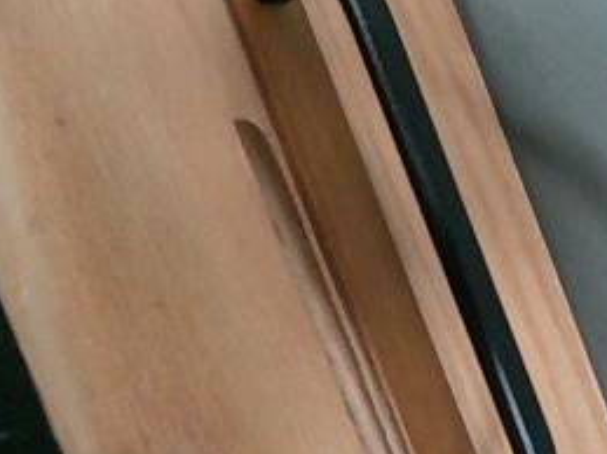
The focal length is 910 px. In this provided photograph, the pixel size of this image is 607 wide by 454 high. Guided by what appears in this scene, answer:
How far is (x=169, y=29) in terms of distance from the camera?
0.21 m

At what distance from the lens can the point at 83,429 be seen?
0.529 feet

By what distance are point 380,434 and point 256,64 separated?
100mm

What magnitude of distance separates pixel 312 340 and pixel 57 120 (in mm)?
80

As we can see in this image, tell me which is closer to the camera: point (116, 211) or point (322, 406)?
point (116, 211)

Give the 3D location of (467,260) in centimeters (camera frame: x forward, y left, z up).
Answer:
(23.9, -4.4, -0.9)

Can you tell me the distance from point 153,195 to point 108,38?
34mm

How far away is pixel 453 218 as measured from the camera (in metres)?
0.24

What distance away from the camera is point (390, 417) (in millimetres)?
237

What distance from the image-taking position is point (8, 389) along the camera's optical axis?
111 mm

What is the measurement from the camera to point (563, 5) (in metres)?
0.34

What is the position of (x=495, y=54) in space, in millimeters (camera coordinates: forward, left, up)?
(362, -79, 70)

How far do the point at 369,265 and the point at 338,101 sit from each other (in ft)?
0.16

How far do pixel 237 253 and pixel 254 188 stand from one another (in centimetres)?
2.0

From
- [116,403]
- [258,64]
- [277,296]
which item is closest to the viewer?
[116,403]

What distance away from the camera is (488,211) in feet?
1.09

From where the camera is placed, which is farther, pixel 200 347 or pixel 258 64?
pixel 258 64

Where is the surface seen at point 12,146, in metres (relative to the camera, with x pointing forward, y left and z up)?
(0.168, 0.051, 0.014)

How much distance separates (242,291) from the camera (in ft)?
0.67

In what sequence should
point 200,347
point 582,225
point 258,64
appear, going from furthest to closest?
point 582,225 → point 258,64 → point 200,347

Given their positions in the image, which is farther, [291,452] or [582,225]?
[582,225]

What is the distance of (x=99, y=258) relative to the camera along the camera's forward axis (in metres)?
0.18
